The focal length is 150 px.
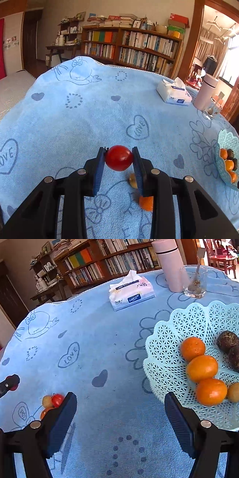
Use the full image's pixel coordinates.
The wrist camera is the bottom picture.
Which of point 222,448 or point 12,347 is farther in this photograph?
point 12,347

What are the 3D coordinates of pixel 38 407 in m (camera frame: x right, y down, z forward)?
(-0.174, 0.107, 0.274)

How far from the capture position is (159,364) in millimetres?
204

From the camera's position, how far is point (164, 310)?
33.1 centimetres

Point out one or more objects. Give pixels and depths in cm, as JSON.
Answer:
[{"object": "small tan fruit", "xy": [235, 392], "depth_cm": 14.0}, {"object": "pink flask", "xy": [168, 266], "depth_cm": 32.8}, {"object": "tissue pack", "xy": [131, 294], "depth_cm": 38.7}, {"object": "spoon", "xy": [194, 282], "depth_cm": 31.4}]

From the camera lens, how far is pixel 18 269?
2.866 meters

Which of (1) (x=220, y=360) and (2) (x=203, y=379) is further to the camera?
(1) (x=220, y=360)

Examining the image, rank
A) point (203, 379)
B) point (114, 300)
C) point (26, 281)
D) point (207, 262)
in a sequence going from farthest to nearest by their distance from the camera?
1. point (26, 281)
2. point (207, 262)
3. point (114, 300)
4. point (203, 379)

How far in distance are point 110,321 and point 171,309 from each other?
0.161 meters

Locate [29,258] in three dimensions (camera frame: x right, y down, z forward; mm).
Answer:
(-1982, -2183, 2290)

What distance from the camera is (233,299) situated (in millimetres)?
266

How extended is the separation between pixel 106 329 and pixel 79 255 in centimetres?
178.6

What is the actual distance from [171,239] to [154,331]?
0.890ft

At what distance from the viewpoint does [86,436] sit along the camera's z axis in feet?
0.654

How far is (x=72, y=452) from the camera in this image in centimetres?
18.3

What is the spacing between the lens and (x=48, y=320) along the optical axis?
54.7 cm

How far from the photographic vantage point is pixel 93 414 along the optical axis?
0.736 feet

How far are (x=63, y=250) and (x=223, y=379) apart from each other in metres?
2.115
